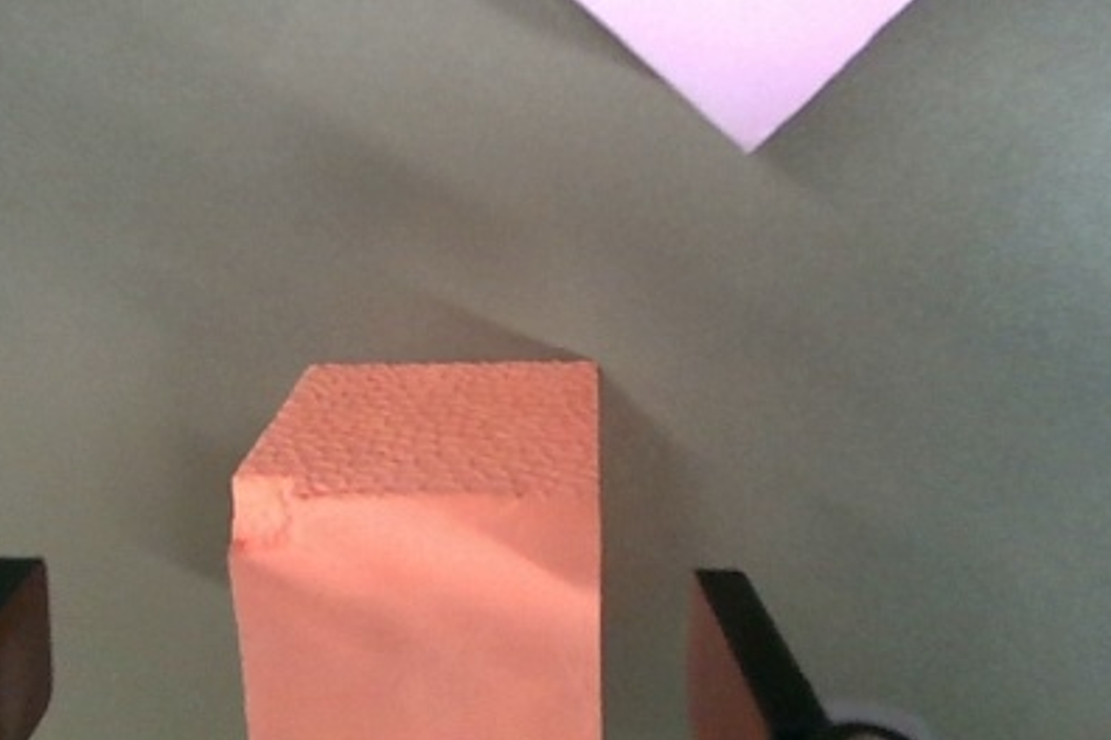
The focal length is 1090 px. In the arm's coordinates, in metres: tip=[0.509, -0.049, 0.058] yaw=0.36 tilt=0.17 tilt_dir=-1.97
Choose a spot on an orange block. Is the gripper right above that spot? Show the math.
Orange block: pixel (427, 592)
Going straight down, the gripper lands at: (377, 600)
Offset right in the picture ~ 0.008 m
Offset up in the picture ~ 0.002 m
Picture right, in the arm's axes = (cos(yaw), sin(yaw)) = (cos(0.36), sin(0.36)) = (0.936, 0.352)
Picture up, in the arm's axes = (-sin(yaw), cos(yaw)) = (-0.352, 0.936)
Move = offset right * picture right + offset up * picture up = 0.008 * (0.936, 0.352) + 0.002 * (-0.352, 0.936) = (0.007, 0.005) m
New position = tip + move = (0.509, -0.049) + (0.007, 0.005) = (0.516, -0.044) m
Distance to move = sqrt(0.007**2 + 0.005**2) = 0.009 m
Lined up (within 0.02 m)? 0.009 < 0.02, so yes
